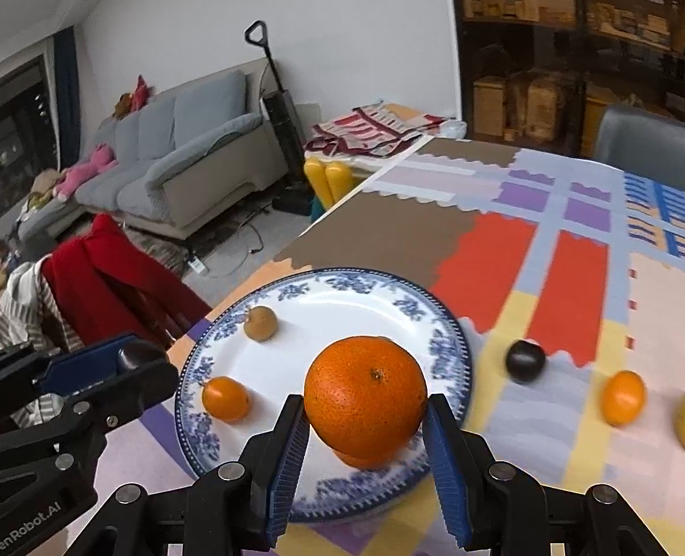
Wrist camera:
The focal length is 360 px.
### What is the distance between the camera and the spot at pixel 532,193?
41.1 cm from the camera.

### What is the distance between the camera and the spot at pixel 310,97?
183.2 cm from the camera.

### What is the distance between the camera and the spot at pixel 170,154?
151.7 cm from the camera.

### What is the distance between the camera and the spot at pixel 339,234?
40.1 cm from the camera.

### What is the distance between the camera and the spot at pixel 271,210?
214.1 cm from the camera.

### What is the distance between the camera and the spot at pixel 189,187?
166.1 cm from the camera.

